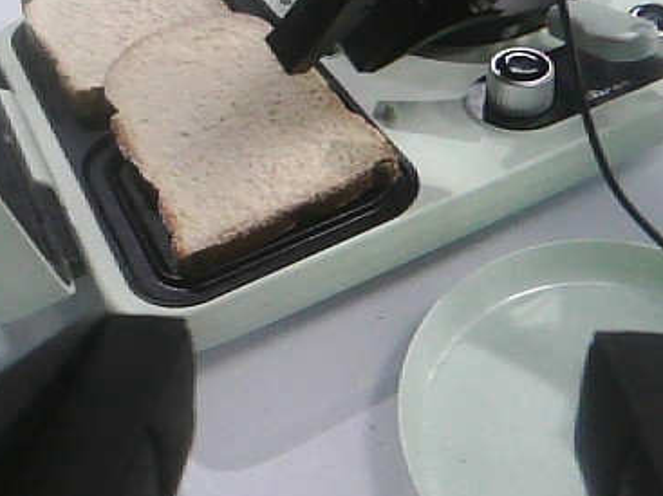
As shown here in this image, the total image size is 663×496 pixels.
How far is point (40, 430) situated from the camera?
9.3cm

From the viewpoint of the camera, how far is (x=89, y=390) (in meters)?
0.100

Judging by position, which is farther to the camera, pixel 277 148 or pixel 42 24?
pixel 42 24

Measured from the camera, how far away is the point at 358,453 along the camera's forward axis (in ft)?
1.255

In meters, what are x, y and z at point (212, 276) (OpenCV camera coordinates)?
(-0.050, 0.012, 0.381)

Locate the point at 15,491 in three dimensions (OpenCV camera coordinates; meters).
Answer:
(-0.028, 0.022, 0.085)

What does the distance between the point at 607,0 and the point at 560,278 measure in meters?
0.181

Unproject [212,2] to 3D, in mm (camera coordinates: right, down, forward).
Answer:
(-68, -141, 505)

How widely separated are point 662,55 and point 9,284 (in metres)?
0.331

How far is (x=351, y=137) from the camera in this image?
0.407 m

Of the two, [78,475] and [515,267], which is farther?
[515,267]

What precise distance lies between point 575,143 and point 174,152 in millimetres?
190

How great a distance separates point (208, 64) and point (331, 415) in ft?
0.604

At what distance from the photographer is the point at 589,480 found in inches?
4.29

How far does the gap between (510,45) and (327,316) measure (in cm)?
17.7

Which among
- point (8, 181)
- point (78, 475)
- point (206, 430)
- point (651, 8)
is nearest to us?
point (78, 475)

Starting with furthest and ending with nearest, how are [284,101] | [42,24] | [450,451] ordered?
[42,24] > [284,101] > [450,451]

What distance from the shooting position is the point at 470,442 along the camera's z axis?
0.375 m

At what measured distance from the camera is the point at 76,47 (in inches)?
18.80

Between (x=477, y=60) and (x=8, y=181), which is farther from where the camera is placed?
(x=477, y=60)

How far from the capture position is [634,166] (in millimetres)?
488

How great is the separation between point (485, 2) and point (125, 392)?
293 millimetres

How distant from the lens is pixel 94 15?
1.640 ft
